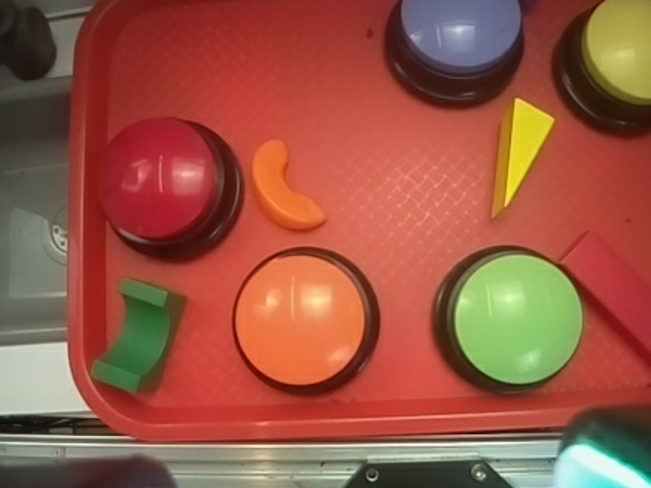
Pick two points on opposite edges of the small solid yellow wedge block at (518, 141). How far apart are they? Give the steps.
True span ≈ 5.5 cm
Edge pixels: (493, 193), (536, 107)
Apparent span = √((536 − 493)² + (193 − 107)²) = 96 px
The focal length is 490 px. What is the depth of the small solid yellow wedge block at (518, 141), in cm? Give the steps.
Distance = focal length × true span / apparent span = 490 × 5.5 / 96 = 28.1 cm
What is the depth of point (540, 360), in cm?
27.5
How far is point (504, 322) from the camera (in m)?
0.274
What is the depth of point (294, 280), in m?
0.274
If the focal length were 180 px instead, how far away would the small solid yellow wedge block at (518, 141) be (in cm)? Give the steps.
Distance = focal length × true span / apparent span = 180 × 5.5 / 96 = 10.3 cm
